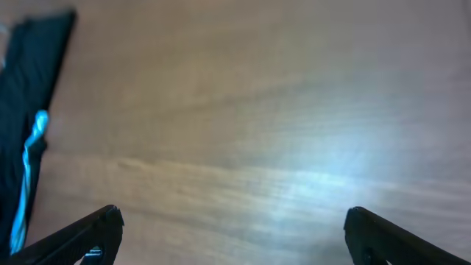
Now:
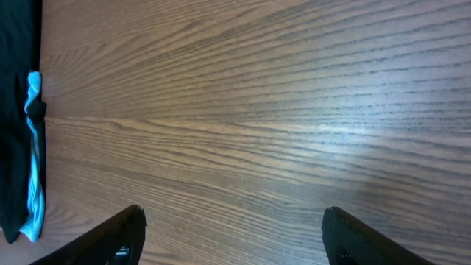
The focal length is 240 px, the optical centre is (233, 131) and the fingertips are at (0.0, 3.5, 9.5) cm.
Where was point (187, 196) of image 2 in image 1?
[183, 229]
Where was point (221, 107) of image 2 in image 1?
[219, 154]
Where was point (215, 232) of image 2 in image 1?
[207, 260]
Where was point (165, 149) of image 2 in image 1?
[167, 188]
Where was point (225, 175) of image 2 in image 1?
[220, 211]
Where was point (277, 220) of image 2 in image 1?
[264, 247]
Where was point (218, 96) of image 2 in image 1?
[217, 145]
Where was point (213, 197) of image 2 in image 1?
[207, 229]
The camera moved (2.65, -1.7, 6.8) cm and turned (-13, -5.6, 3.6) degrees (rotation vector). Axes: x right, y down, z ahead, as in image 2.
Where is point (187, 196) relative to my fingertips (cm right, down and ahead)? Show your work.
Same point in image 1: (183, 229)
Lens distortion: small
Without the rotation = (183, 229) rotated by (13, 5.6, -3.6) degrees = (214, 171)
Disparity in x = 214 − 187 = 27 px
Pixels from centre = 214 − 233 = -19 px
Depth = (focal length × move right − pixels from centre × move ahead) / disparity = (240 × 2.65 − (-19) × 6.8) / 27 = (636 − (-129.2)) / 27 = 765.2 / 27 = 28.3 cm
Right of the camera = (x − centre x) × depth / focal length = (187 − 233) × 28.3 / 240 = -5.4 cm
Down from the camera = (y − centre y) × depth / focal length = (196 − 131) × 28.3 / 240 = 7.7 cm
From the fingertips = (right, down, depth) − fingertips = (-5.4, 7.7, 28.3) − (0.0, 3.5, 9.5) = (-5.4, 4.2, 18.8) cm
Would closing now pinch that exact spot? no
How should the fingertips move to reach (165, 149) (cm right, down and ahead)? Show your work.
Same point in image 1: (167, 188)
Lens distortion: small
Without the rotation = (167, 188) rotated by (13, 5.6, -3.6) degrees = (195, 135)
Disparity in x = 195 − 165 = 30 px
Pixels from centre = 195 − 233 = -38 px
Depth = (focal length × move right − pixels from centre × move ahead) / disparity = (240 × 2.65 − (-38) × 6.8) / 30 = (636 − (-258.4)) / 30 = 894.4 / 30 = 29.8 cm
Right of the camera = (x − centre x) × depth / focal length = (165 − 233) × 29.8 / 240 = -8.4 cm
Down from the camera = (y − centre y) × depth / focal length = (149 − 131) × 29.8 / 240 = 2.2 cm
From the fingertips = (right, down, depth) − fingertips = (-8.4, 2.2, 29.8) − (0.0, 3.5, 9.5) = (-8.4, -1.3, 20.3) cm
Would closing now pinch that exact spot? no
